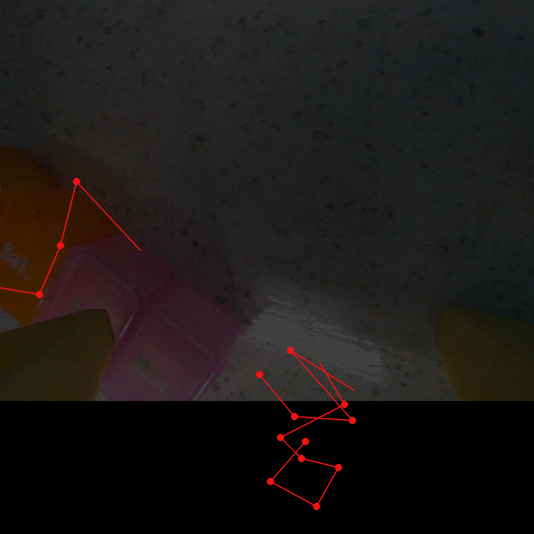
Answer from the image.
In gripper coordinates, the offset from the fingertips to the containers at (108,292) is 2.0 inches to the left, 0.2 inches up and 0.3 inches forward.
